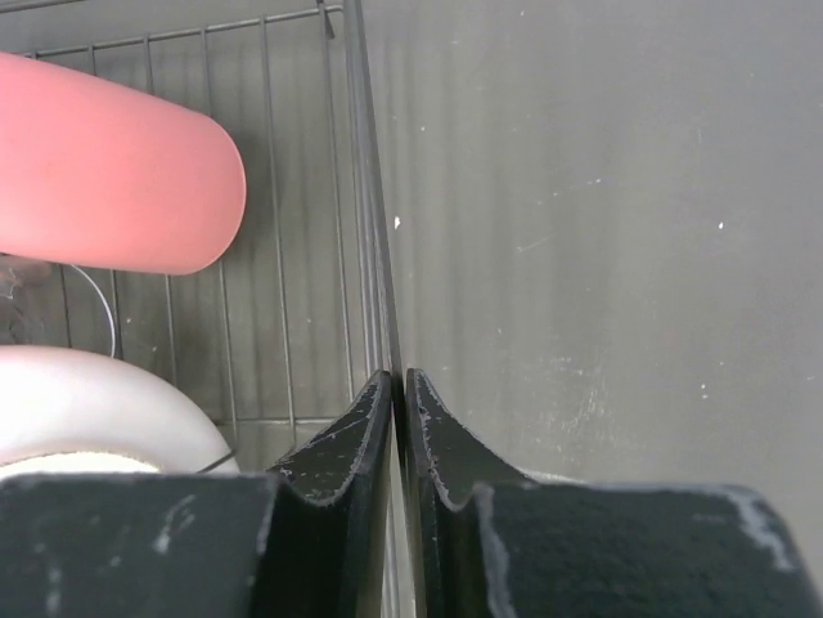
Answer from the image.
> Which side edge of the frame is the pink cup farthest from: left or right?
right
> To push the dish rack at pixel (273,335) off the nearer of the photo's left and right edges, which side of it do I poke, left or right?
right
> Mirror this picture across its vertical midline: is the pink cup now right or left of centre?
right
